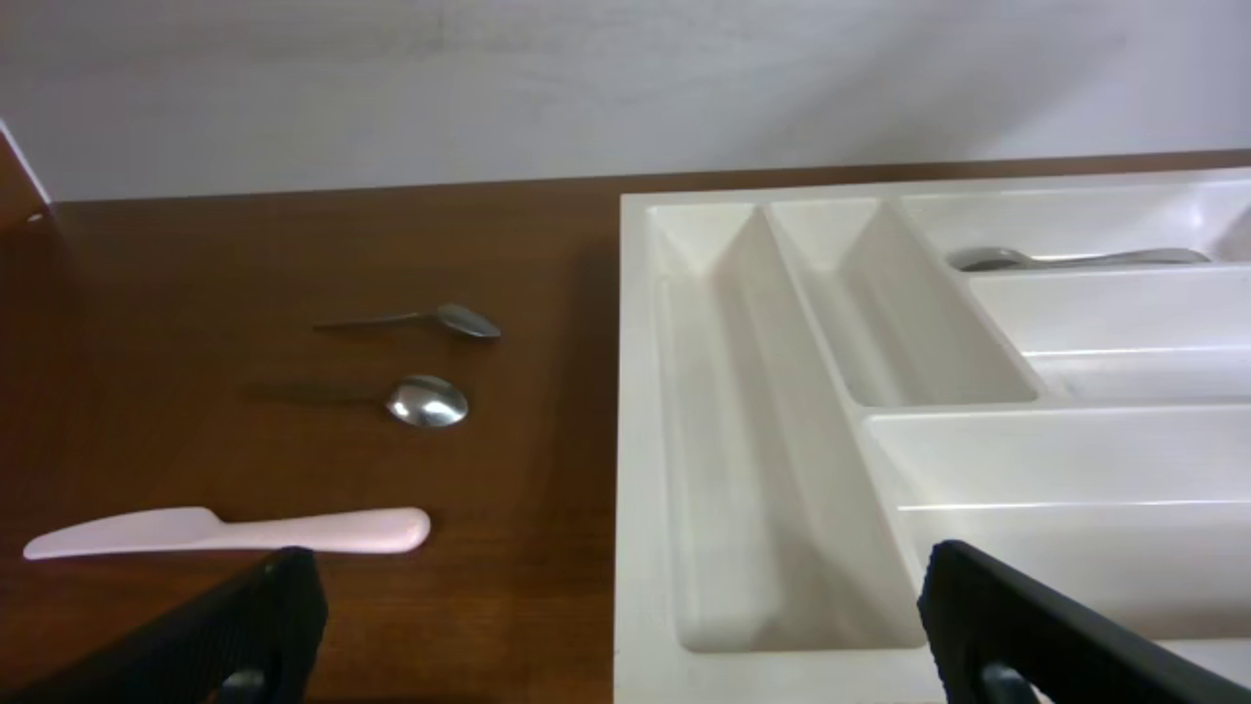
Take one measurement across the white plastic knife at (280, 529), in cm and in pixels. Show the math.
True span ≈ 17.4 cm
Edges: (45, 534), (428, 527)
Span in the image = sqrt((428 - 45)^2 + (534 - 527)^2) = 383 px
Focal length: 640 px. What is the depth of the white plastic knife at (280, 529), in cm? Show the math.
Distance from the camera = focal length * true span / span in the image = 640 * 17.4 / 383 = 29.1 cm
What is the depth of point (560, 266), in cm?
45.4
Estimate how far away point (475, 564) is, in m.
0.262
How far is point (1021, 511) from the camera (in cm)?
26.8
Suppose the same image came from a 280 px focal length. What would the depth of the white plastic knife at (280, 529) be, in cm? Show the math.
Distance from the camera = focal length * true span / span in the image = 280 * 17.4 / 383 = 12.7 cm
